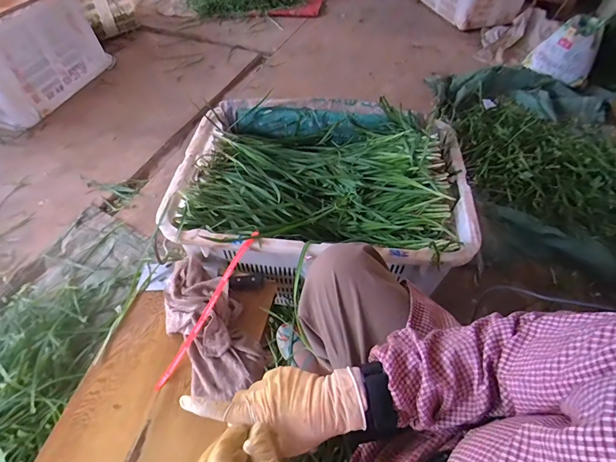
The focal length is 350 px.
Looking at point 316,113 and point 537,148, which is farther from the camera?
point 537,148

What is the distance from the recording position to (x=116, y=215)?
1.212 m

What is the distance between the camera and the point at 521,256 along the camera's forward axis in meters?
1.117

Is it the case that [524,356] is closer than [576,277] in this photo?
Yes

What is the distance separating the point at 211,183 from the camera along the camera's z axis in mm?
851

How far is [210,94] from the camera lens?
1.793 meters

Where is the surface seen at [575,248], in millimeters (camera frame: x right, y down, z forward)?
(859, 56, 1119)

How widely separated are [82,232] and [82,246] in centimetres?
5.9

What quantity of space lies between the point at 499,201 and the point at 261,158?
35.39 inches

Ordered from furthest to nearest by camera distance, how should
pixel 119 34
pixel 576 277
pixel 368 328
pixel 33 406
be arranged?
pixel 119 34 → pixel 576 277 → pixel 33 406 → pixel 368 328

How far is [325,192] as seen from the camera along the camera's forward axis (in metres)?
0.905

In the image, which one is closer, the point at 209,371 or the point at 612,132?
the point at 209,371

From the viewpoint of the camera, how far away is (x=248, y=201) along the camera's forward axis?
82.3 centimetres

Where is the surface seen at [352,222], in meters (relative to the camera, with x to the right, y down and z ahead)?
(0.107, -0.019, 0.836)

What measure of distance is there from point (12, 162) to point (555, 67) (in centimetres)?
262.0

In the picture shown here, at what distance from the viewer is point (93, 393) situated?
2.060 ft

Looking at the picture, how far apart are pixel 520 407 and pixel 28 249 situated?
4.454 feet

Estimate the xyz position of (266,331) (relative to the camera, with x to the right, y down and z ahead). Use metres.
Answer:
(-0.113, 0.275, 0.951)

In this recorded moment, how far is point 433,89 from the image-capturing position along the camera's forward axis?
1912mm

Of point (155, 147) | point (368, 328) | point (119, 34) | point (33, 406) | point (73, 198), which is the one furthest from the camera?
point (119, 34)

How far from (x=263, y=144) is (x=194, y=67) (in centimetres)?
122.4

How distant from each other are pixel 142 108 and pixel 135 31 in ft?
3.159

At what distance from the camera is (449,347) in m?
0.392
